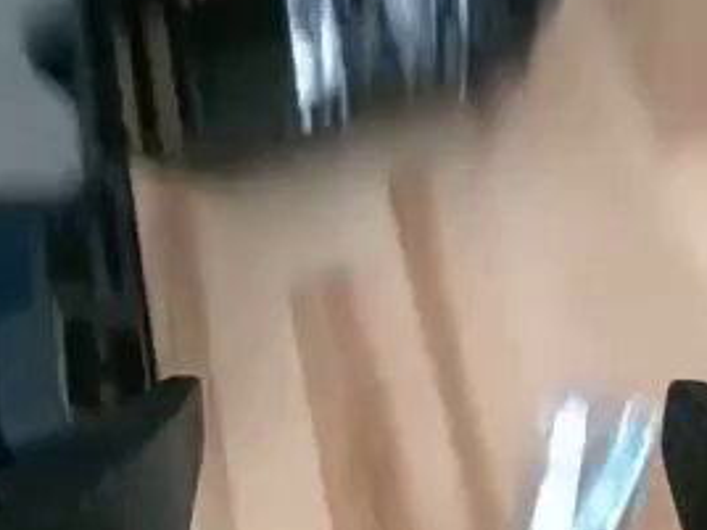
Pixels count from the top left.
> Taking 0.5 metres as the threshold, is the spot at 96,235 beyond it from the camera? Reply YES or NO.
NO
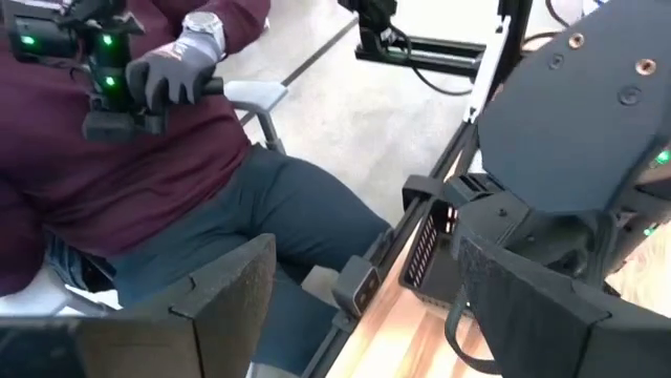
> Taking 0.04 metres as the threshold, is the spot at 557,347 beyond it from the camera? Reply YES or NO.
YES
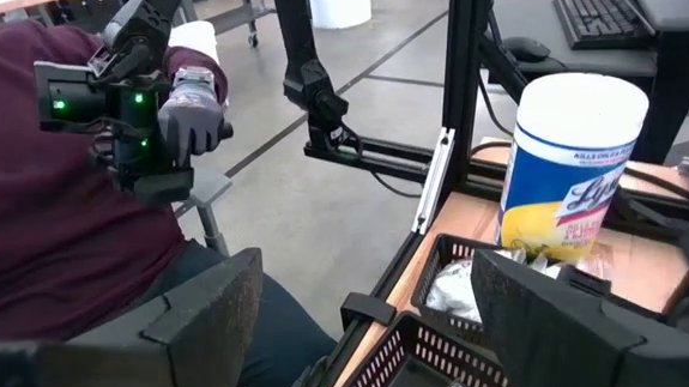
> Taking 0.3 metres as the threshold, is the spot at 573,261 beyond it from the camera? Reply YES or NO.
YES
